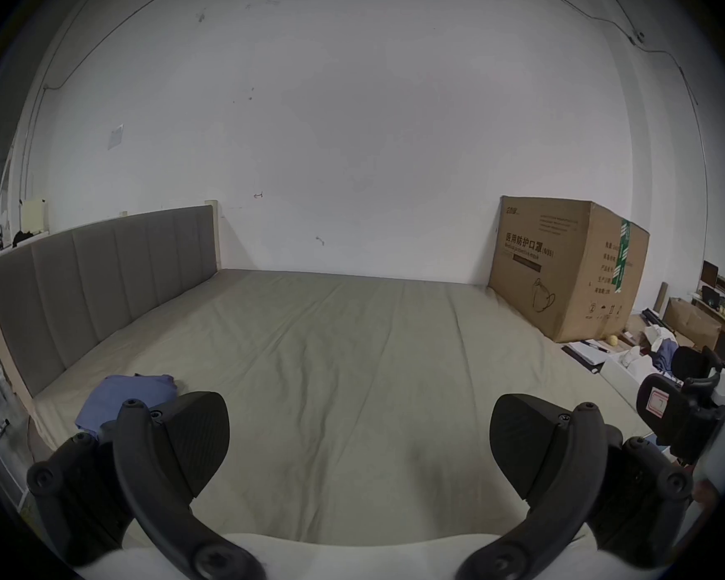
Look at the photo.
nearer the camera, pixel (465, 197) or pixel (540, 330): Pixel (540, 330)
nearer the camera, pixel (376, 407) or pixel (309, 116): Pixel (376, 407)
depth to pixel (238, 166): 0.97 m
